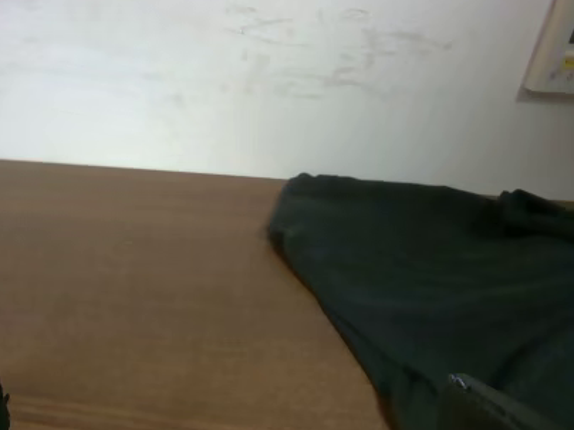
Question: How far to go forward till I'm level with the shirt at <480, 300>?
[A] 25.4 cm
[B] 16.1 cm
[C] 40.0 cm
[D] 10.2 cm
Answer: A

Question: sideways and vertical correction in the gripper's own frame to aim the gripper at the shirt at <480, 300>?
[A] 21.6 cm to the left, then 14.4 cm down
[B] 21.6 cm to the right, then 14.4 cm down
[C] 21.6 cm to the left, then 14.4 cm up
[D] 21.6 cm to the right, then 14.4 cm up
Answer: B

